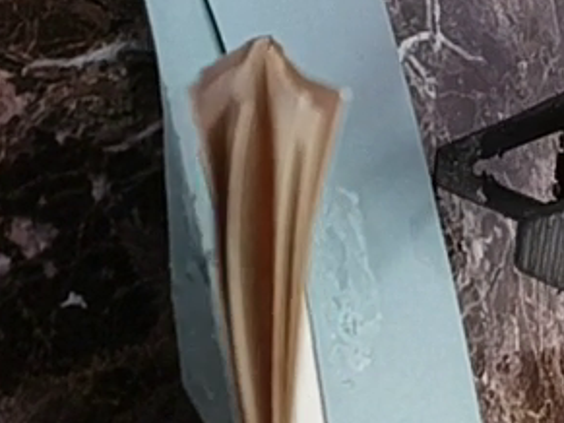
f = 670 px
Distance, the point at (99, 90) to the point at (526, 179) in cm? 23.8 cm
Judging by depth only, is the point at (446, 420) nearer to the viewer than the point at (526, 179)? yes
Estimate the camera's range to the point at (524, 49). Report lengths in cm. 34.9 cm
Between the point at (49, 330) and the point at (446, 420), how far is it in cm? 14.9 cm
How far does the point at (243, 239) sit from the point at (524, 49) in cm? 31.1 cm
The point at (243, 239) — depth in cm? 8.8 cm
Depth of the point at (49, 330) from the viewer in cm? 12.5 cm
